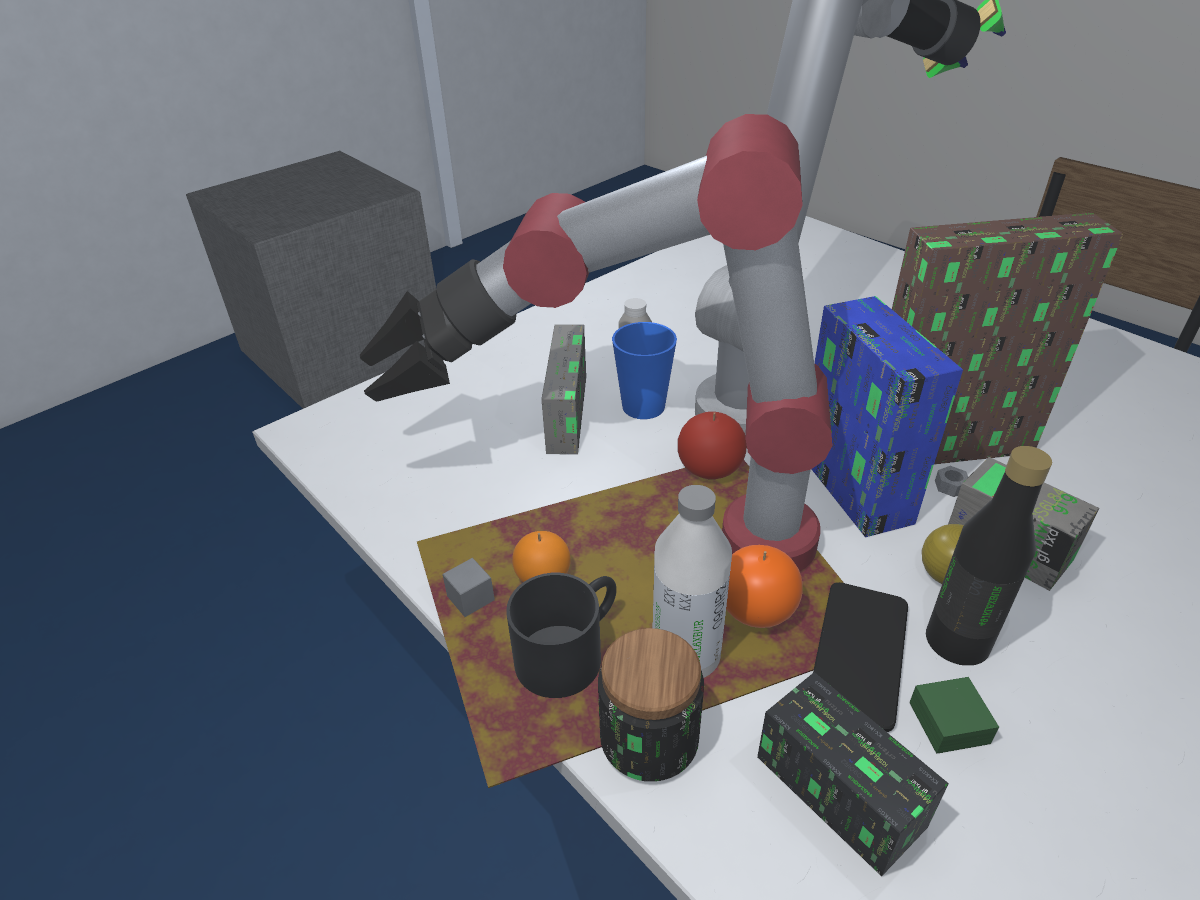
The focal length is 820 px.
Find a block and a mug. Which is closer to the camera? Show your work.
Block: pixel (953, 715), depth ≈ 70.6 cm
Mug: pixel (556, 620), depth ≈ 81.0 cm
Compare the depths: 70.6 < 81.0
Closer to the camera: block
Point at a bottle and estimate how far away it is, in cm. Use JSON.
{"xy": [989, 564], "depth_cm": 69.4}
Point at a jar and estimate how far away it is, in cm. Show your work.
Pixel: (650, 704)
Endpoints: (651, 628), (651, 781)
Apparent size = 781 - 628 = 153 px
True size ≈ 12.6 cm
Distance = focal length · true size / apparent size = 820 · 12.6 / 153 = 67.5 cm
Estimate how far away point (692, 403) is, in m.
1.108
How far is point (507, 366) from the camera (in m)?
1.188
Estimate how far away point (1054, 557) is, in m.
0.820
